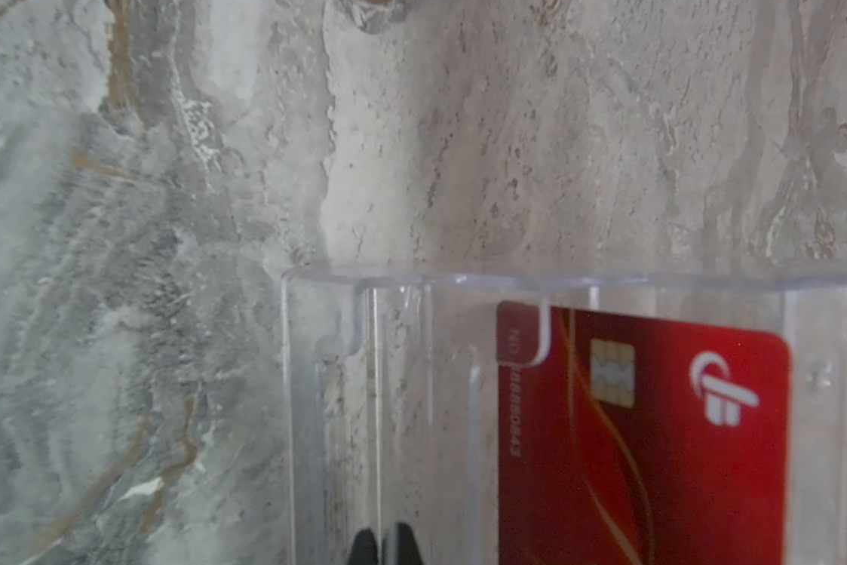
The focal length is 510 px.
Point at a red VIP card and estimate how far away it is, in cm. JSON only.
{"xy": [642, 427], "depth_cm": 9.2}
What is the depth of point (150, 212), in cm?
10.7
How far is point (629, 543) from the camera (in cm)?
9.5
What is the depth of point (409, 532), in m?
0.090
